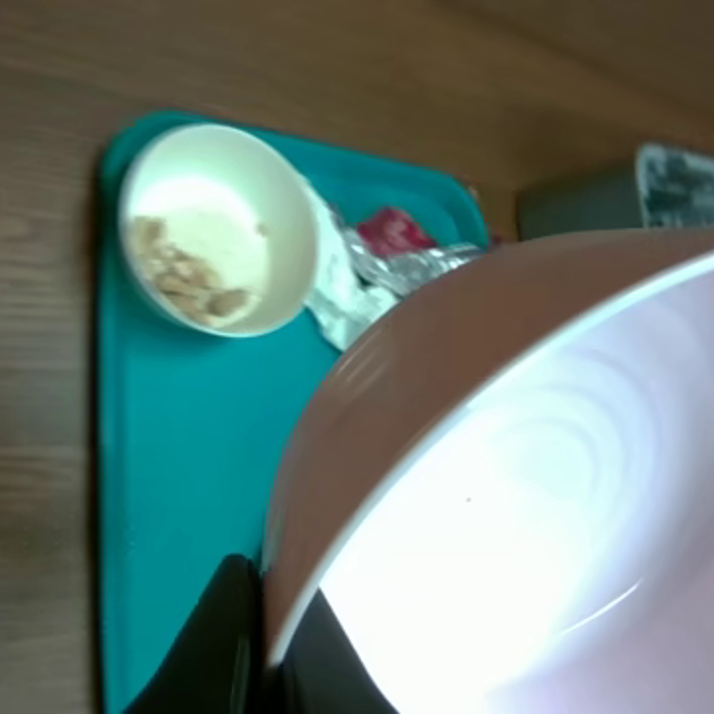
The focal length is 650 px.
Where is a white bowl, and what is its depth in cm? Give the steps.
Pixel: (207, 167)
Opposite edges: (217, 125), (217, 334)
Size in pixels = 334 − 125 = 209 px
True size ≈ 11.7 cm
Depth = focal length × true size / size in pixels = 650 × 11.7 / 209 = 36.4 cm
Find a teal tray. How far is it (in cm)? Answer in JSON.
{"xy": [203, 395], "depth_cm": 38.2}
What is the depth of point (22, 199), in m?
0.348
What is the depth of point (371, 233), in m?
0.418
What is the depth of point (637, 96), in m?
0.678
